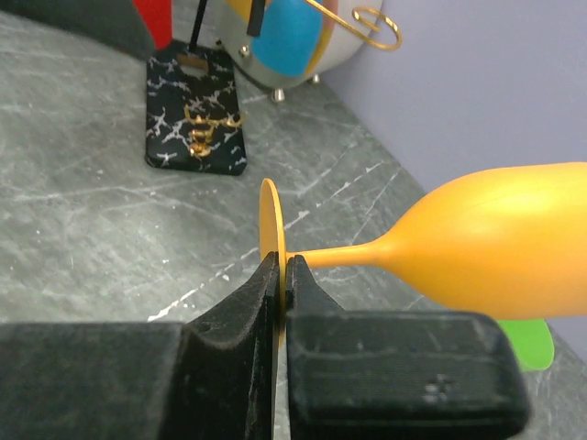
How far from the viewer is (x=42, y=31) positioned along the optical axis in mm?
519

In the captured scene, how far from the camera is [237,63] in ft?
2.193

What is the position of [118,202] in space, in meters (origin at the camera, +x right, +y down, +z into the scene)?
(-0.222, -0.019, 0.439)

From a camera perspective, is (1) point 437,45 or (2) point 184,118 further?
(1) point 437,45

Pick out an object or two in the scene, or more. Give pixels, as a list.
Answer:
- glass (495, 243)

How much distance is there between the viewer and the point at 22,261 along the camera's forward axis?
0.363 meters

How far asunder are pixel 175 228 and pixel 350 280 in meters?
0.255

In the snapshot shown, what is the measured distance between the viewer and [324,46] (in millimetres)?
533

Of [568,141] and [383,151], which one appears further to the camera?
[383,151]

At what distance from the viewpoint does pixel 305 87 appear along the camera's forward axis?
0.728 m

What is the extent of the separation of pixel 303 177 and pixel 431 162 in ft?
0.884

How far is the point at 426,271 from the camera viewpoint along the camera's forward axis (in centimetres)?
16.5

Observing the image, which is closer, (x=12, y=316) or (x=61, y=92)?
(x=12, y=316)

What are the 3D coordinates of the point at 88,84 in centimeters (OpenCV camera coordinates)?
(-30.0, -18.8, 50.6)

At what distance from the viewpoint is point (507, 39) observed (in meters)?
0.525

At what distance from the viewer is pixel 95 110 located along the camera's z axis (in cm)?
49.0

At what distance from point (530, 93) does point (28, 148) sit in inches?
26.99

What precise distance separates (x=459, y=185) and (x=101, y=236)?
0.387 m
